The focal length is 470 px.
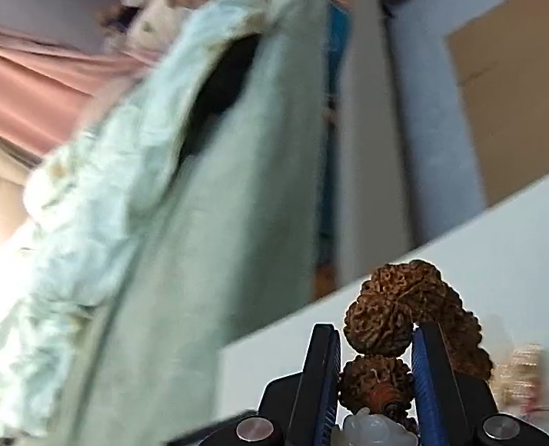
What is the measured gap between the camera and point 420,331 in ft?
0.346

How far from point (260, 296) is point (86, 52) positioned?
5.772 feet

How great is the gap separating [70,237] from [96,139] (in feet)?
1.634

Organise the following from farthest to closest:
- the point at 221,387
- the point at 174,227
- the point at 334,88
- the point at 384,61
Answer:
the point at 384,61 → the point at 334,88 → the point at 174,227 → the point at 221,387

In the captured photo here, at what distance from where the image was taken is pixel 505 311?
8.53 inches

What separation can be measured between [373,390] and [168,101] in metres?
0.777

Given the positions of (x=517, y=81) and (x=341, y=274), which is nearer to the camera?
(x=341, y=274)

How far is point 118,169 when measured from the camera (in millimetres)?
1117

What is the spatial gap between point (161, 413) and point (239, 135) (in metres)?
0.391

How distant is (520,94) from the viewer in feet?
2.786

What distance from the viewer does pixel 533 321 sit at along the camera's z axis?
201 mm

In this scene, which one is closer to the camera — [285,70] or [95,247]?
[285,70]

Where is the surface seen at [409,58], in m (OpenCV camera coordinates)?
(0.371, -0.473, 1.254)

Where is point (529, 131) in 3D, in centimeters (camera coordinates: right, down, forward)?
(47.6, -17.6, 79.2)

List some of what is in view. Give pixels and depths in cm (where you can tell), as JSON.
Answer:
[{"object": "bed", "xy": [212, 182], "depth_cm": 65.3}, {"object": "brown bead bracelet", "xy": [404, 305]}]

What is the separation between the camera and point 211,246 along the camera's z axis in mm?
548

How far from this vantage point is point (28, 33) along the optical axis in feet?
5.845

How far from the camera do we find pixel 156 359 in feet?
1.713
